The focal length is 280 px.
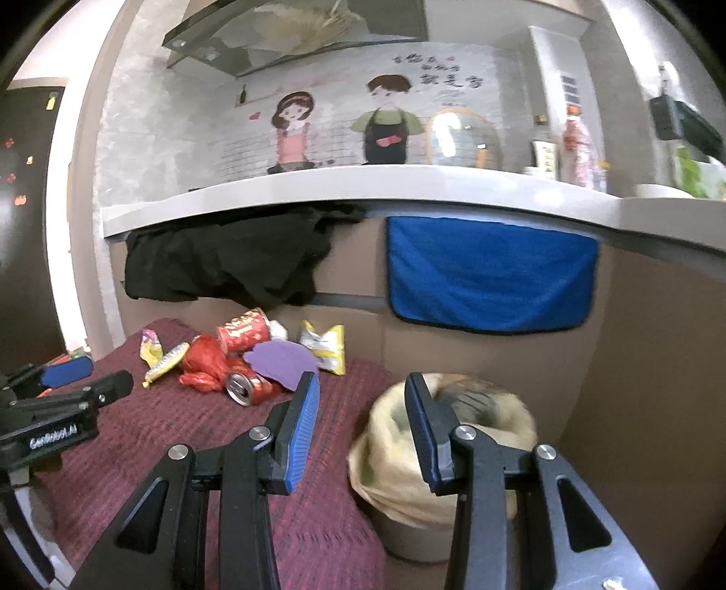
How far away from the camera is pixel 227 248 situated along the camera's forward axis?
0.471 meters

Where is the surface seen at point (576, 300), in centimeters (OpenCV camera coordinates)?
(35.4, -1.3, 36.0)

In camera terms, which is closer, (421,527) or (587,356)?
(421,527)

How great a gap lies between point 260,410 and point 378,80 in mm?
1121

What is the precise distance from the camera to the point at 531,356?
418 millimetres

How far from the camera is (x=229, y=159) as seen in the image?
3.442 ft

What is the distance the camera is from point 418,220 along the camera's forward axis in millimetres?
402

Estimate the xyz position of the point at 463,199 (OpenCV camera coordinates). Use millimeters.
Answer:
(146, -155, 359)

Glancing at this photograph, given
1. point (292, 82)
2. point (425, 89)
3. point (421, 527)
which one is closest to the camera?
point (421, 527)

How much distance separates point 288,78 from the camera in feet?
2.845

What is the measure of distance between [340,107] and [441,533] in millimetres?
1241

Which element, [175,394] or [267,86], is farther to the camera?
[267,86]

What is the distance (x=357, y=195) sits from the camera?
397 millimetres

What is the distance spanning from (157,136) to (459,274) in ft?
3.959

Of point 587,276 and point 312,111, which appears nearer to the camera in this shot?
point 587,276

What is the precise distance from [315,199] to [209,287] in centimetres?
31.2

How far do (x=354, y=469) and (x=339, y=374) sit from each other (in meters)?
0.175

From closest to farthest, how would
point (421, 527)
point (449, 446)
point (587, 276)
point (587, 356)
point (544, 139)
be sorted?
point (449, 446)
point (421, 527)
point (587, 276)
point (587, 356)
point (544, 139)

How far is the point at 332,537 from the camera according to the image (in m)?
0.230

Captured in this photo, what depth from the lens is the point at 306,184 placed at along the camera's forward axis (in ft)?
1.344

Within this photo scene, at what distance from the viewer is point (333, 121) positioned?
0.896 meters

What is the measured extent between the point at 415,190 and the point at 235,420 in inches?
16.29

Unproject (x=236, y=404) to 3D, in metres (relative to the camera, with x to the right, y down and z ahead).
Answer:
(-0.187, 0.144, 0.373)
